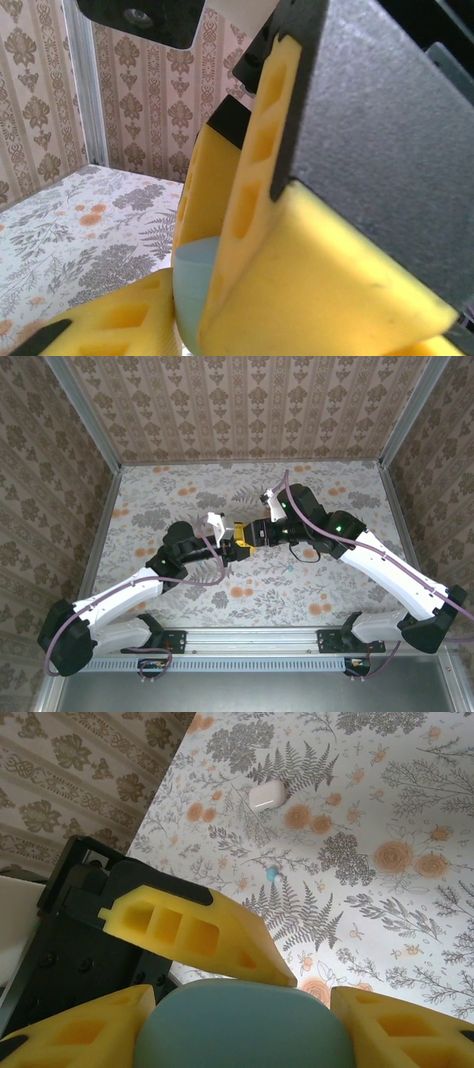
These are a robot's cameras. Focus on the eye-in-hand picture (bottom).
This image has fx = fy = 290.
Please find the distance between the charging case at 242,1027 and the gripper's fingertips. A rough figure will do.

0.02 metres

